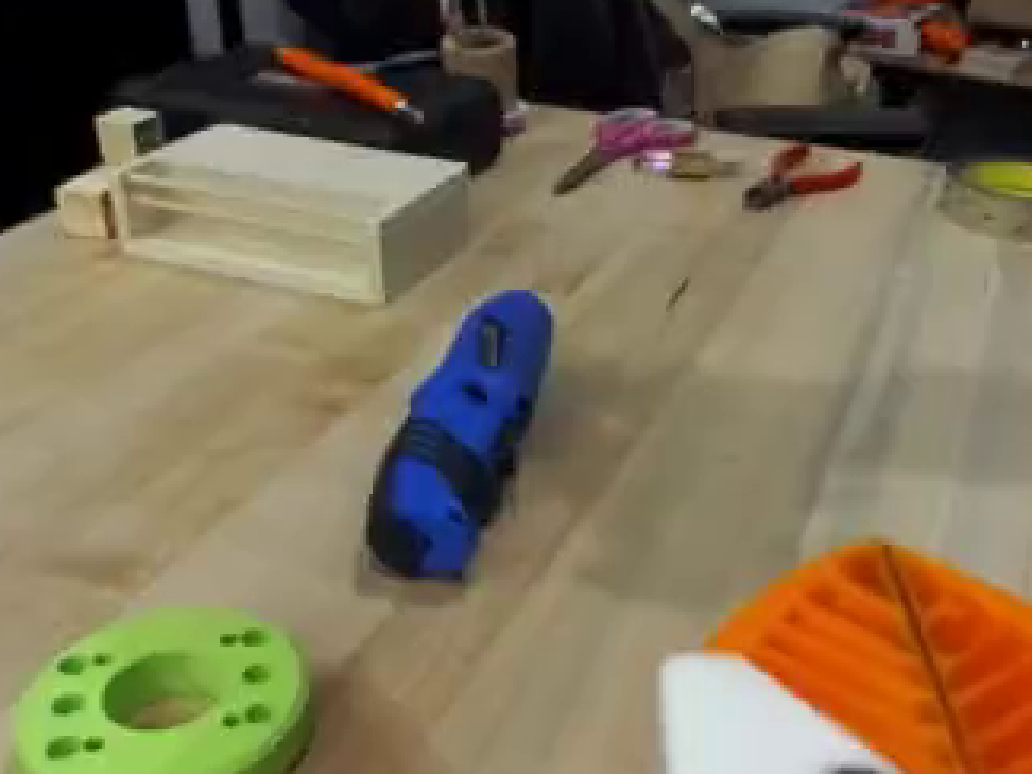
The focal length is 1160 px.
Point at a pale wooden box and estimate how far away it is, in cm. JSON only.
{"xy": [313, 215], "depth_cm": 66.5}
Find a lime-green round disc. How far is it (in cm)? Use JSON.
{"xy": [164, 705], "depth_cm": 38.6}
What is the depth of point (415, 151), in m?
0.770
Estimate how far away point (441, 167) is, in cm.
71.3
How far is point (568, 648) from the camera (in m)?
0.424
